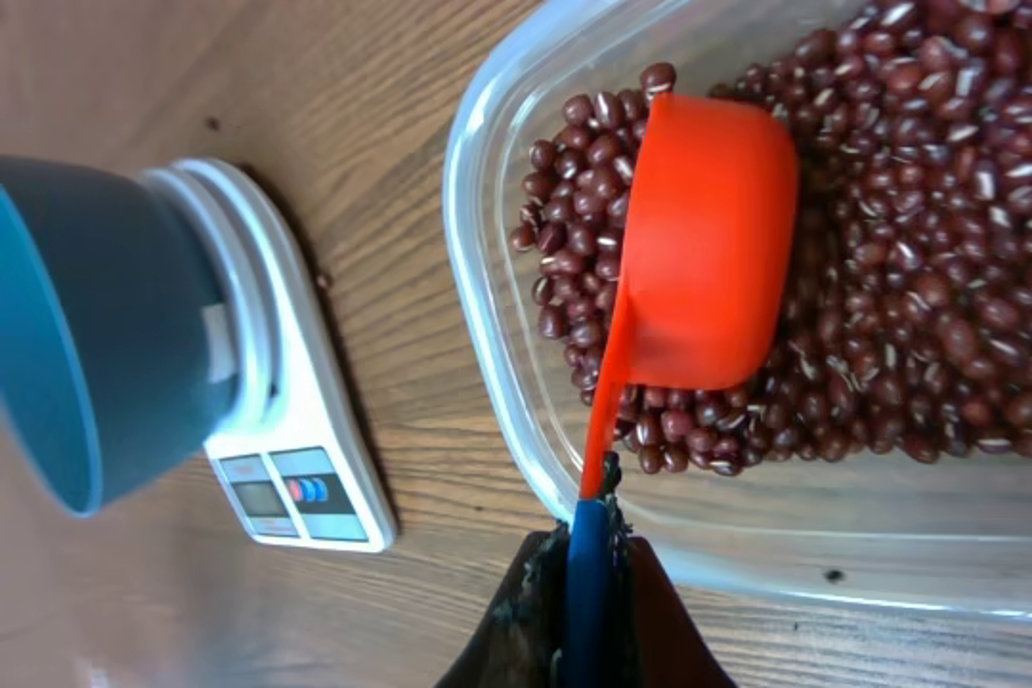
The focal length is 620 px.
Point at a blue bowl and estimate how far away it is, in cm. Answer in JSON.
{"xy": [117, 388], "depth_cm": 23.8}
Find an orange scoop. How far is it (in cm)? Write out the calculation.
Position in the image: (715, 180)
Edges: (619, 293), (775, 321)
Span in the image = √((775 − 619)² + (321 − 293)²) = 158 px
True span ≈ 3.0 cm
Distance from the camera = focal length × true span ÷ span in the image = 620 × 3.0 ÷ 158 = 11.8 cm
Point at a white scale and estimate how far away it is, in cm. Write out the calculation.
Position in the image: (287, 450)
Edges: (190, 160), (320, 547)
Span in the image = √((320 − 190)² + (547 − 160)²) = 408 px
True span ≈ 21.4 cm
Distance from the camera = focal length × true span ÷ span in the image = 620 × 21.4 ÷ 408 = 32.5 cm
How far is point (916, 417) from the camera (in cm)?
12.3
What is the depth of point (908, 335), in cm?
12.2
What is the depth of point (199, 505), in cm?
48.2
